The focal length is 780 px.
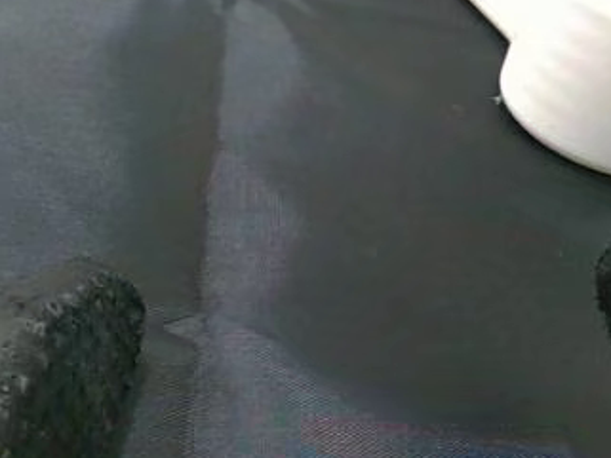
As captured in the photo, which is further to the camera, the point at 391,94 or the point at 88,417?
the point at 391,94

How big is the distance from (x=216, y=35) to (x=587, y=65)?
92 millimetres

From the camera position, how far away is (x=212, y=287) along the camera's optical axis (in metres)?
0.136

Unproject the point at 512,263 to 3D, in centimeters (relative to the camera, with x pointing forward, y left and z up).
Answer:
(16.0, -4.3, -0.7)

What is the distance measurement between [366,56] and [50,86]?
0.278ft

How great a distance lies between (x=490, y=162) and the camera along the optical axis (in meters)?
0.185

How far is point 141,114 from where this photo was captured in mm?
169

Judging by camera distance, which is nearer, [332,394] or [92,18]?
[332,394]

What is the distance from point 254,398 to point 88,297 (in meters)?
0.040

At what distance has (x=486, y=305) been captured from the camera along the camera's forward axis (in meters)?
0.147

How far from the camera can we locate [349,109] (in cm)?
18.9

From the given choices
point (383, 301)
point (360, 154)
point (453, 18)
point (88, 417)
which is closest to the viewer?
point (88, 417)

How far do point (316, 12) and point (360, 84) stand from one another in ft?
0.114

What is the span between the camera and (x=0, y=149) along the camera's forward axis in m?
0.151

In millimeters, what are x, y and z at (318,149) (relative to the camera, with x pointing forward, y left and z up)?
(174, -3, 18)

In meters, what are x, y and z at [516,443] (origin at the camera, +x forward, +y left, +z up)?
(0.119, -0.033, -0.033)

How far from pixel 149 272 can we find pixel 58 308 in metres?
0.055

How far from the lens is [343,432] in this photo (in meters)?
0.117

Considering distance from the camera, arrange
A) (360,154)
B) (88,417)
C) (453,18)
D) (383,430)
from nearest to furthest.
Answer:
(88,417) < (383,430) < (360,154) < (453,18)

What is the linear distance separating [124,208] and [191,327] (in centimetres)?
3.2

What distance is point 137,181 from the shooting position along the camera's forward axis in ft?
0.501

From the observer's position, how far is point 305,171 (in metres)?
0.167

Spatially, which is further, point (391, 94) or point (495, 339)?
point (391, 94)
